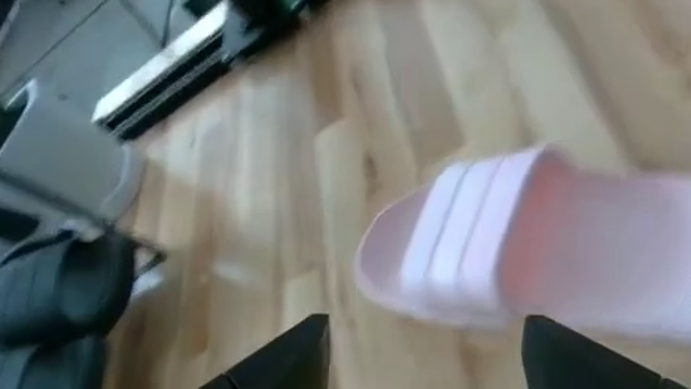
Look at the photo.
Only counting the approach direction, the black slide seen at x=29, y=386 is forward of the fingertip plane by 21.1cm.
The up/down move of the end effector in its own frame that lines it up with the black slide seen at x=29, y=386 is 16.3cm down.
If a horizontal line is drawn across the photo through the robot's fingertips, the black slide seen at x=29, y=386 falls below it.
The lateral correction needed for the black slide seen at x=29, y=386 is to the left.
